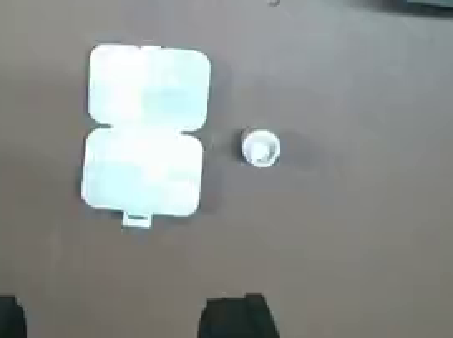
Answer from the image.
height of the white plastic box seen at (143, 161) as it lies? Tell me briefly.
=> It's 25 mm tall.
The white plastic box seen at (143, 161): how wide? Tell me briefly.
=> Best guess: 99 mm.
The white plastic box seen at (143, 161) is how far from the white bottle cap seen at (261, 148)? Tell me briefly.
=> That's roughly 113 mm.
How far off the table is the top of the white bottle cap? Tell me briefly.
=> Its top is 46 mm up.
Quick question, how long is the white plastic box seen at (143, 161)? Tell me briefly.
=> I make the white plastic box seen at (143, 161) about 166 mm.
